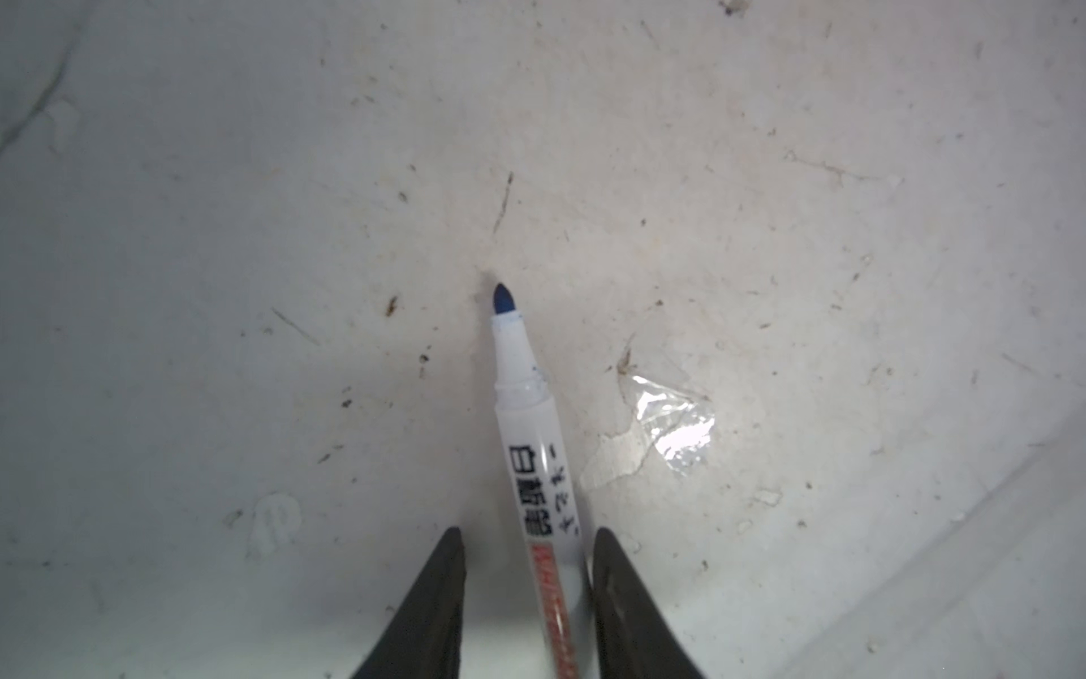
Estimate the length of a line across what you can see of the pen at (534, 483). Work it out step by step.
True span: about 1.4 cm
Edges: (513, 488), (570, 475)
Span in pixels = sqrt((570 - 513)^2 + (488 - 475)^2) = 58 px
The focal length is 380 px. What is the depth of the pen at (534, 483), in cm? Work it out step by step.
Depth = focal length * true span / span in pixels = 380 * 1.4 / 58 = 9.2 cm
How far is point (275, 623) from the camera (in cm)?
9.7
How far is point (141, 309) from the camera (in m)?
0.09
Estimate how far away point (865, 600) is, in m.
0.11
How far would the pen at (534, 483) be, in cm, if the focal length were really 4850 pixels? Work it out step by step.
Depth = focal length * true span / span in pixels = 4850 * 1.4 / 58 = 117.1 cm
